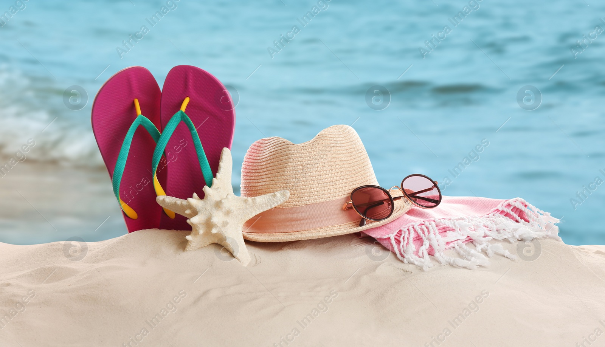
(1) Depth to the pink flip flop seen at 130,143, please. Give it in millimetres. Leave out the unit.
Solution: 662
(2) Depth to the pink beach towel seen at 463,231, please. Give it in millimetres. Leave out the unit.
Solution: 640
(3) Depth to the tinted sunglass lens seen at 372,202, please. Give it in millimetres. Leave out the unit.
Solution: 642
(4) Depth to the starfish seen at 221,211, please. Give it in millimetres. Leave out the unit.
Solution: 604
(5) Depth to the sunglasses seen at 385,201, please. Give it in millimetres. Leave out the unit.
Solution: 645
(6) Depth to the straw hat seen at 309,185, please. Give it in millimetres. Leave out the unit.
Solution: 641
